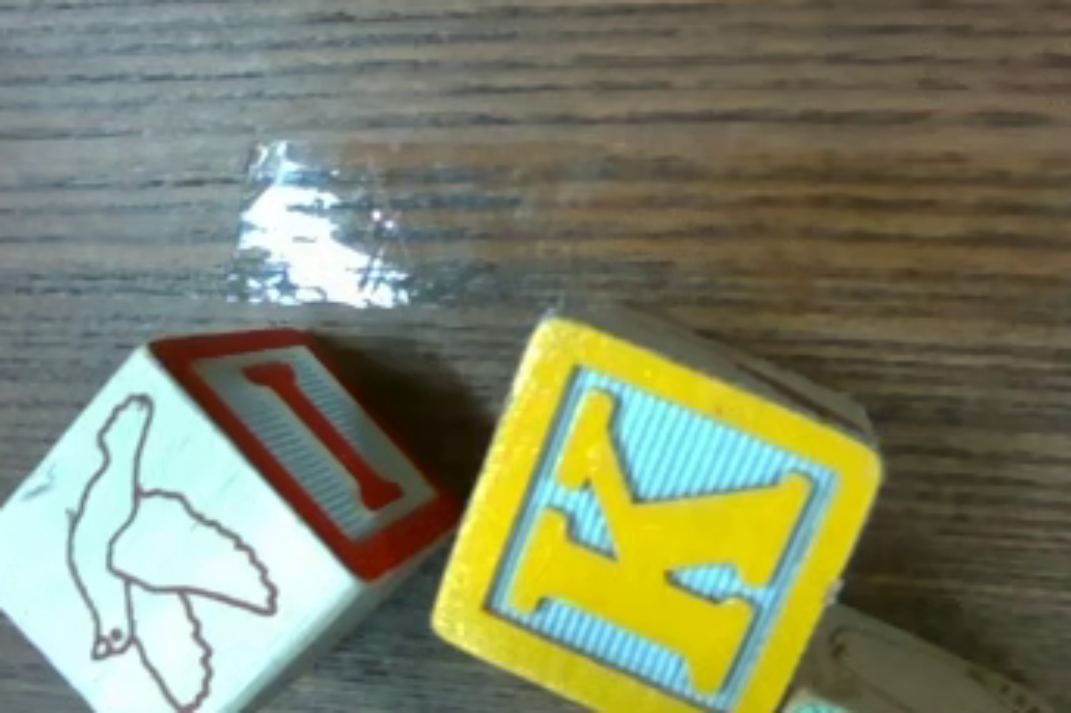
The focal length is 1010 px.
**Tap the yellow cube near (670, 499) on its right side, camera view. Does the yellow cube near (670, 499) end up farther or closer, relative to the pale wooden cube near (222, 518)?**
closer

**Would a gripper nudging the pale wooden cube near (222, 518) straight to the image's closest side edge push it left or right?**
left

